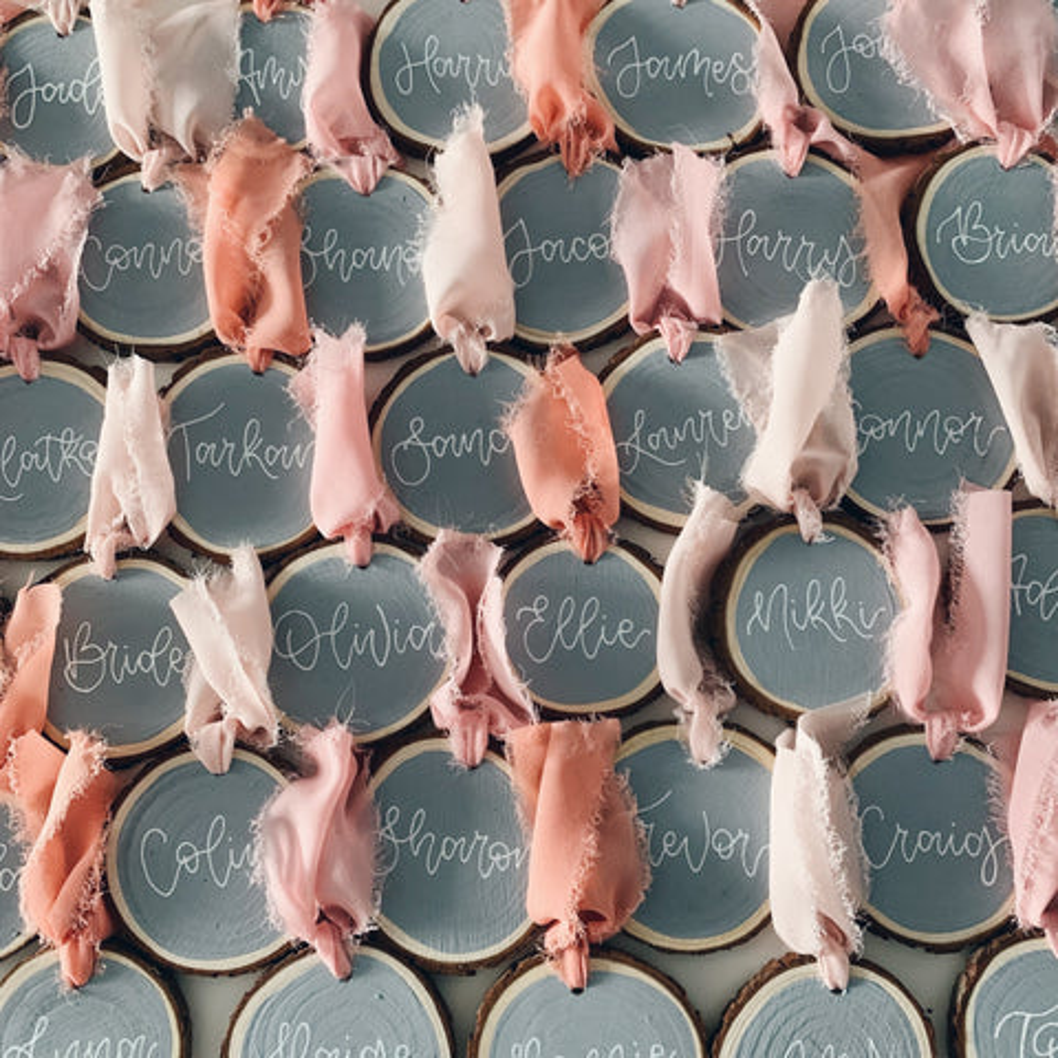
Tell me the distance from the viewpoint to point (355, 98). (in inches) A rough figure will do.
25
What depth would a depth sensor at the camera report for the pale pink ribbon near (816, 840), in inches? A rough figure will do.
23
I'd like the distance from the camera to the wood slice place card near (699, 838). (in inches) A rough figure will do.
24
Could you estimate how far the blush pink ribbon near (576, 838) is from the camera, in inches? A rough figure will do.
23
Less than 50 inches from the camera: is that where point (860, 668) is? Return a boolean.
true
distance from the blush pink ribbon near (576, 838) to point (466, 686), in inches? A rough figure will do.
2
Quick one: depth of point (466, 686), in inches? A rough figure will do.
24
